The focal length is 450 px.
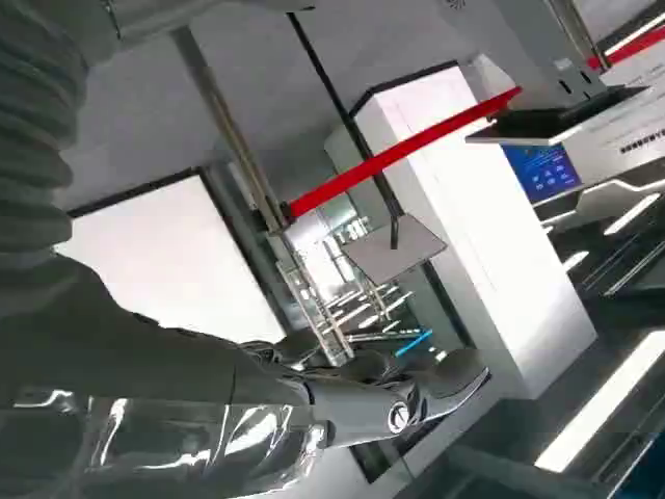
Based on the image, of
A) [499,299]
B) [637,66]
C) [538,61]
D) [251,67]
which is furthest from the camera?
[637,66]

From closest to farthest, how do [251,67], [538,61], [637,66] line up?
[538,61] < [251,67] < [637,66]

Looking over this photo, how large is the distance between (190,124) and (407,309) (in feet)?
8.152

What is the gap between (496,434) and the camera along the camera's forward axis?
3078 millimetres

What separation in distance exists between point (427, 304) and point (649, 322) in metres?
1.726

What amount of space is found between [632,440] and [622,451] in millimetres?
92

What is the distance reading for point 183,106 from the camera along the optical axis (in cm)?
240.6

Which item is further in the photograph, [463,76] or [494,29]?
[463,76]

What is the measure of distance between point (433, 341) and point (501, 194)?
1.434 meters

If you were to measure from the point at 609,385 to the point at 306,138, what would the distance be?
278.1 centimetres

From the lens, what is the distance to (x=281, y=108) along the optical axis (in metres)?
2.948

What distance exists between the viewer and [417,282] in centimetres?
386.2

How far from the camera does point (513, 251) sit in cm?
336.2

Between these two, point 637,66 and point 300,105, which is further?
point 637,66

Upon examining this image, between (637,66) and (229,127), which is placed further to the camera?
(637,66)

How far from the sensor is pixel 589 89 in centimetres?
120.2

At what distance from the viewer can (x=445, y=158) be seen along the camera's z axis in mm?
3343

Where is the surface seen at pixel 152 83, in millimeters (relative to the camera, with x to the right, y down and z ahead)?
(-807, -749, 2110)

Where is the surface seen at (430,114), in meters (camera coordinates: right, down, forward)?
(0.774, -1.053, 3.463)

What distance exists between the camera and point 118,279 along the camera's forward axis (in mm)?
2891

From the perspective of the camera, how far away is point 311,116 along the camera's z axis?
3.314 meters

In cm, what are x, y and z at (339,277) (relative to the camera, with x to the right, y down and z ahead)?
(7.5, 25.8, 421.7)

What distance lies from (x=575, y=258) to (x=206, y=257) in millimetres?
4028
